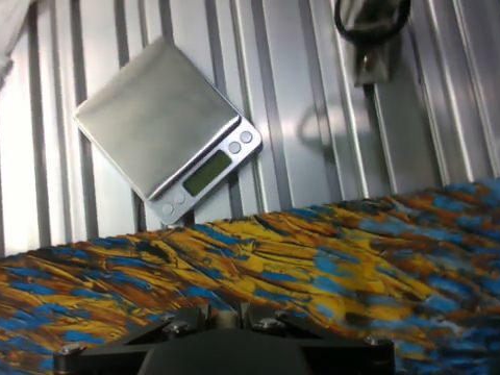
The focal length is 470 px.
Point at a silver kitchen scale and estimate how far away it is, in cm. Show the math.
Position in the image: (177, 139)
Edge pixels: (118, 74), (217, 184)
Span in the image = √((217 − 118)² + (184 − 74)²) = 148 px
Real span ≈ 12.1 cm
Distance from the camera = focal length × real span / span in the image = 470 × 12.1 / 148 = 38.4 cm
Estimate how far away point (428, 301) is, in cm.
34.8
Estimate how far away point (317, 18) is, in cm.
39.5
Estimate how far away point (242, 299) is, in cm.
36.0
